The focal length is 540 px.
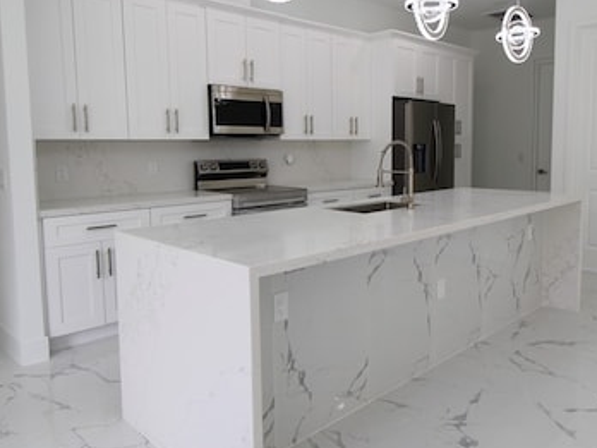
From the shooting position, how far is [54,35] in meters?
3.38

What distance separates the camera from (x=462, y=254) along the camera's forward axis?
3172 millimetres

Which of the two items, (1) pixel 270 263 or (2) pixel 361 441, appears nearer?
(1) pixel 270 263

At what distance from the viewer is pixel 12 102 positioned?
3.00 metres

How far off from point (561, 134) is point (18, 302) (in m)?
4.75

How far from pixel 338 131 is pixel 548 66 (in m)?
3.29

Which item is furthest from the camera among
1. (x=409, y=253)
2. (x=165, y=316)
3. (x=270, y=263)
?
(x=409, y=253)

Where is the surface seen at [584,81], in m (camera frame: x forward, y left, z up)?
(4.88, -2.71, 1.35)

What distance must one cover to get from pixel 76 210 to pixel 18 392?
1.04 meters

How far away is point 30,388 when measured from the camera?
291cm

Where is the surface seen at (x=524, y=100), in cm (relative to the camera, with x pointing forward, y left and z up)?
(686, -299, 164)

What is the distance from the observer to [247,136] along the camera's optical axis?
4526 mm

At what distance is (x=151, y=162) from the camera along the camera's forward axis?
436 centimetres

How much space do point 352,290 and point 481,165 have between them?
5.58 metres

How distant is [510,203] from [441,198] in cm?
46

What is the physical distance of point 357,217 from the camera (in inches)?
104

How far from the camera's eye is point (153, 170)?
438 centimetres

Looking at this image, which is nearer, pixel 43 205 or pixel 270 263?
pixel 270 263

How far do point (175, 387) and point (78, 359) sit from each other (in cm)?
143

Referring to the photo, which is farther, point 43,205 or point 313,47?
point 313,47

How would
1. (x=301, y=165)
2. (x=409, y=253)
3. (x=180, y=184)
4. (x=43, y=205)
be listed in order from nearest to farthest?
(x=409, y=253)
(x=43, y=205)
(x=180, y=184)
(x=301, y=165)

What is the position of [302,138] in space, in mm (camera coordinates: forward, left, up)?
(4934, -47, 798)

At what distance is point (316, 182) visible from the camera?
547 cm
